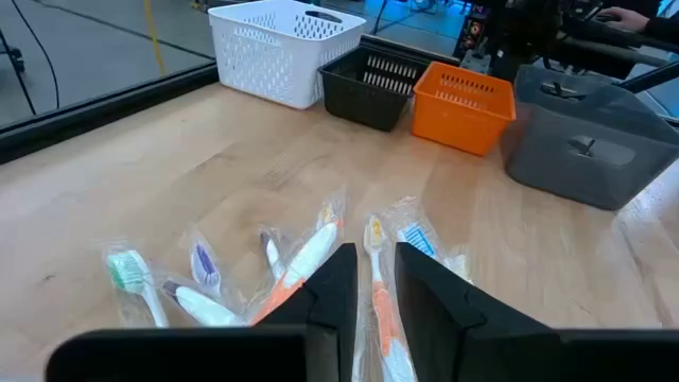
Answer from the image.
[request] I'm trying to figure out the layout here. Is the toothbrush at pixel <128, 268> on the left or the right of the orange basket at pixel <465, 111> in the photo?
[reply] Left.
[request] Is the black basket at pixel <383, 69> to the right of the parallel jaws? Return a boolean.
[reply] True
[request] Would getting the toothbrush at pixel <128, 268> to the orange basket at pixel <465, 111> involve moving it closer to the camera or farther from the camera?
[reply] Farther.
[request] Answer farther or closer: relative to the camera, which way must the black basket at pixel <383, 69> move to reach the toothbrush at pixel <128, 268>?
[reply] Closer.
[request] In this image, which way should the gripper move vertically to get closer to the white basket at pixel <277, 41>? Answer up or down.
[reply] Up.
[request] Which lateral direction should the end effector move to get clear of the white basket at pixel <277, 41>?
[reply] Right.
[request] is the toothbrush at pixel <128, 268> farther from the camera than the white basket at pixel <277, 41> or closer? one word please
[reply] Closer.
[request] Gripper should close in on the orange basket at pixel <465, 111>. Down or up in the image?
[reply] Up.
